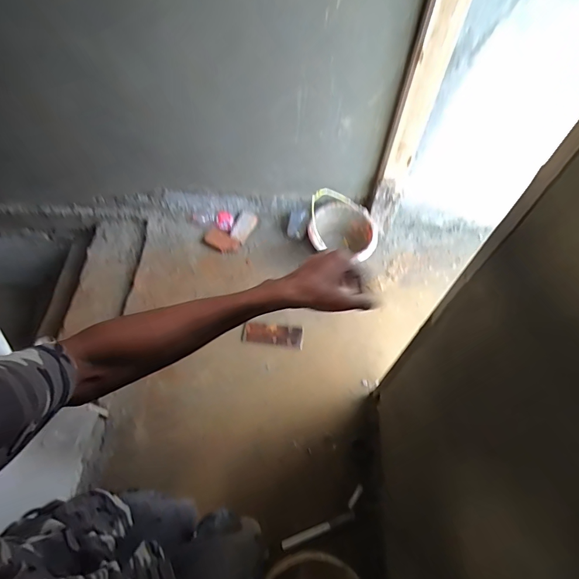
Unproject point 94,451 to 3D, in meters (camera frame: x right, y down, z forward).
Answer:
(-0.730, 0.605, 1.449)

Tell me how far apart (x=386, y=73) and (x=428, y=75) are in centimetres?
19.7

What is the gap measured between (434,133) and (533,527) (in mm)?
1477

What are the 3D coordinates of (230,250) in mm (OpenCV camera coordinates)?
(-292, -194, 1905)

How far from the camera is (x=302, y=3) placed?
3.706 feet

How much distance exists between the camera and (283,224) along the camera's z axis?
190.7 cm

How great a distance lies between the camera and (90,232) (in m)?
2.12

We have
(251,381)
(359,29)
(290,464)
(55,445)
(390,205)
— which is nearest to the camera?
(55,445)

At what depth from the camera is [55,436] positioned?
1.14m

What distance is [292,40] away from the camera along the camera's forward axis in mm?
1267

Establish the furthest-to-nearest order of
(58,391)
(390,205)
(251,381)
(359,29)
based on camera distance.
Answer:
(390,205) → (251,381) → (359,29) → (58,391)

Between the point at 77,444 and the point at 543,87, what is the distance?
1.98 m

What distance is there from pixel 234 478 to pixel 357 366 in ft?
2.14

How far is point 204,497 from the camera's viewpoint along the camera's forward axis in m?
1.42

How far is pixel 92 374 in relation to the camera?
0.39m

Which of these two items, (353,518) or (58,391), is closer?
(58,391)

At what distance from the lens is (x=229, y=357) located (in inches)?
65.34

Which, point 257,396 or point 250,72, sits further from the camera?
point 257,396

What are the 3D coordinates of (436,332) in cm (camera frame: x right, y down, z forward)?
(32.0, 9.4, 84.5)

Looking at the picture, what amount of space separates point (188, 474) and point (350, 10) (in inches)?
66.53

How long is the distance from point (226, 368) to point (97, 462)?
57.8 centimetres

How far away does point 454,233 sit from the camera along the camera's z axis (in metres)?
2.02

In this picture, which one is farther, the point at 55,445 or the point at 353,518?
the point at 353,518
